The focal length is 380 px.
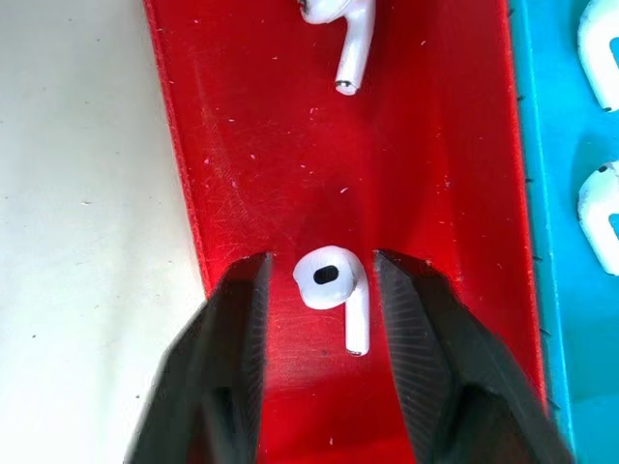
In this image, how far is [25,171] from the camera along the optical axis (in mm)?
112

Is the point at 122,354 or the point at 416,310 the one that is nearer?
the point at 416,310

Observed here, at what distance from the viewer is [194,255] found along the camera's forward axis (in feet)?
0.381

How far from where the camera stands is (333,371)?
0.386ft

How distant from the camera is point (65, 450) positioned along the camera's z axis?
0.393 feet

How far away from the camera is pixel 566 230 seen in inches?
4.60

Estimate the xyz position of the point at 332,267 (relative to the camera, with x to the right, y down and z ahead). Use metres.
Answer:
(0.008, 0.010, 0.111)

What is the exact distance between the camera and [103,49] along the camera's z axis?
108 millimetres

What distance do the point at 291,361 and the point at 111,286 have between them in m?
0.060

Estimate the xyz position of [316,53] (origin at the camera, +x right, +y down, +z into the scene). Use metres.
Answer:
(0.003, -0.052, 0.111)

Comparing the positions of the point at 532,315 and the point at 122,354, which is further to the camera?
the point at 122,354

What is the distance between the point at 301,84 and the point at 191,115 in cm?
3.3

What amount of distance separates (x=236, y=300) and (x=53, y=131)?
83 millimetres

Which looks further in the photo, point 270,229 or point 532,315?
point 270,229

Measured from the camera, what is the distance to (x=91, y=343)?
11.8 cm

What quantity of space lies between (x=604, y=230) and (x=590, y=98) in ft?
0.131

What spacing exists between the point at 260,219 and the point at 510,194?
68mm

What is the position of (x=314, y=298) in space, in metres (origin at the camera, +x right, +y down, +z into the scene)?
(0.003, 0.019, 0.110)

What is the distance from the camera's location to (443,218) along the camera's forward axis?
117mm

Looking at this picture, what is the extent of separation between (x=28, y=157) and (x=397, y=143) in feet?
0.360

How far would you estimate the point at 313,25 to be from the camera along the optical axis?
0.360ft
